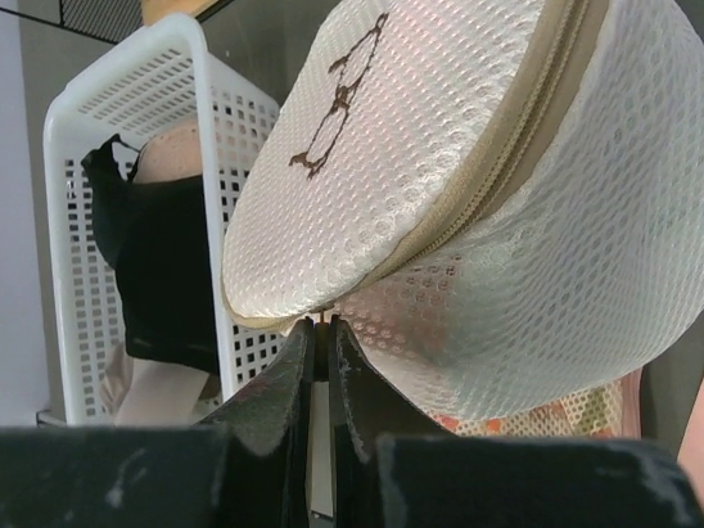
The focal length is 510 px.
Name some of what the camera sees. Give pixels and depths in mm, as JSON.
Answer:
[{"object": "lid", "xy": [389, 127], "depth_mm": 124}]

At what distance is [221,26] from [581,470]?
1.643 feet

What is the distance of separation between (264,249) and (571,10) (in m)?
0.103

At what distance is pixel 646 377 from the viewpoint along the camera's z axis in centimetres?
25.6

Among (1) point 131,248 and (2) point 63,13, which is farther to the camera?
(2) point 63,13

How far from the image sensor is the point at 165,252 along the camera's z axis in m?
0.347

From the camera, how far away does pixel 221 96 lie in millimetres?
320

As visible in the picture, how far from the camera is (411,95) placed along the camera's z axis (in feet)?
0.398

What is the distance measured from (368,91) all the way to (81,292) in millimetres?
432

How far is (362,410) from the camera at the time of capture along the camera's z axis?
8.2cm

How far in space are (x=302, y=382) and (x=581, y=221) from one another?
0.076m

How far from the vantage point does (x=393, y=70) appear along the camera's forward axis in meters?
0.134

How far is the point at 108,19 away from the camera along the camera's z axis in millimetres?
490

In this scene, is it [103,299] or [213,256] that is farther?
[103,299]

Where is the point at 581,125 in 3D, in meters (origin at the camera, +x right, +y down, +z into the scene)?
(0.046, -0.028, 0.101)

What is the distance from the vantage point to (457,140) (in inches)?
3.99

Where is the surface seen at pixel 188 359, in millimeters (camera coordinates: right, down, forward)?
(-121, 70, 367)
